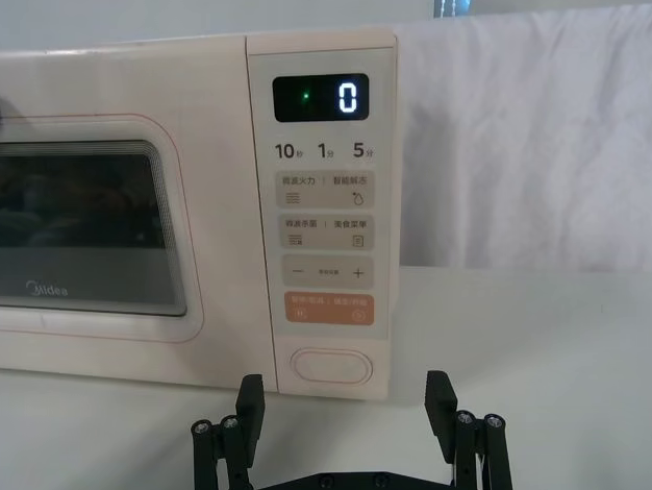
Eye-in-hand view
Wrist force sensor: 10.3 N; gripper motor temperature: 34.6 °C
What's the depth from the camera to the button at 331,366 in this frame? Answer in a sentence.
The distance between the lens and the button at 331,366 is 28.8 centimeters.

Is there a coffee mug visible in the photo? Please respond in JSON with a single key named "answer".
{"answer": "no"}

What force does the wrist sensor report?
10.3 N

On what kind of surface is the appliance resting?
It is resting on a smooth, white surface.

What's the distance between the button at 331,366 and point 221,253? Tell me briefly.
Straight-line distance, the button at 331,366 to point 221,253: 10.9 centimeters.

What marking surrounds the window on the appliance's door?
A thin reddish line with rounded corners runs around the window.

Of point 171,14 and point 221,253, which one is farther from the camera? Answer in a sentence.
Comparing point 171,14 and point 221,253, the more distant object is point 171,14.

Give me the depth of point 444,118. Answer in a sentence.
The distance between the lens and point 444,118 is 56.7 centimeters.

